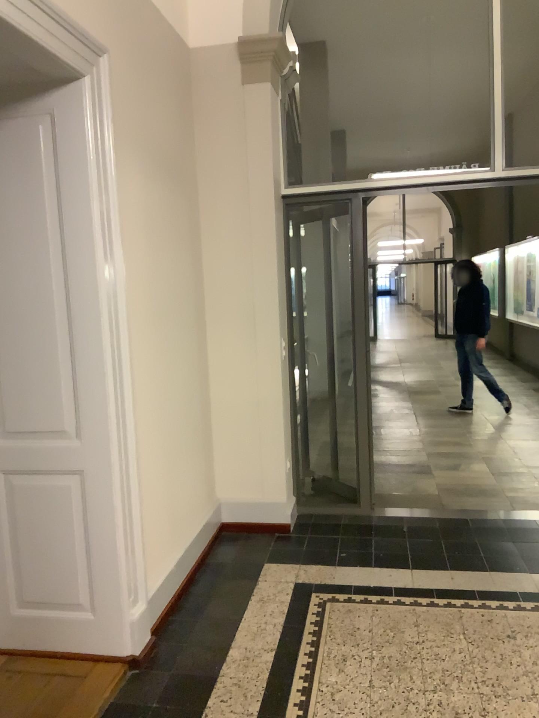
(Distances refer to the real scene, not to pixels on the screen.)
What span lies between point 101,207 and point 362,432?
240 cm

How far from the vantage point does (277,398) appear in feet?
12.3

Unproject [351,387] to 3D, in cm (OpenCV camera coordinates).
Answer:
(55, 24, 401)

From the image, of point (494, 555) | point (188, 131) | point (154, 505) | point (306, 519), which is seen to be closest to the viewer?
point (154, 505)

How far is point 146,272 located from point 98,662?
5.60ft

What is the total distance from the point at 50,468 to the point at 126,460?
1.04 feet

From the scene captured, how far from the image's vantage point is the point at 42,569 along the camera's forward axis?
252 centimetres

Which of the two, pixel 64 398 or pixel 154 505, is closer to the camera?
pixel 64 398

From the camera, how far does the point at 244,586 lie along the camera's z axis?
311 centimetres

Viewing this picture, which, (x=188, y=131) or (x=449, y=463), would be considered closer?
(x=188, y=131)

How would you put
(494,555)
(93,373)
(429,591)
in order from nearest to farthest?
(93,373), (429,591), (494,555)

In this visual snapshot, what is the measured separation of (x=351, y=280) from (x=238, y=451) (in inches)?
52.3

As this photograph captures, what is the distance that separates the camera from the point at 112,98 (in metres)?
2.50

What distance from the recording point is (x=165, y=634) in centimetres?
272

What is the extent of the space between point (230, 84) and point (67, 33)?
1655 mm

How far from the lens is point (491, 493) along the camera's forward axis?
166 inches

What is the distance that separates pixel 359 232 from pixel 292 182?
22.3 inches

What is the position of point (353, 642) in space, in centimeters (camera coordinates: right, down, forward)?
(37, 126, 259)

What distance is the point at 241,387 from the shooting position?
150 inches

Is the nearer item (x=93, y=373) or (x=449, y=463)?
(x=93, y=373)

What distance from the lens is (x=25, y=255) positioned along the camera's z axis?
2.38 metres

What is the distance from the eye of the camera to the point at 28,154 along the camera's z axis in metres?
2.33

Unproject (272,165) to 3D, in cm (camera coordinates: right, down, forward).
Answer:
(3, -118, 381)
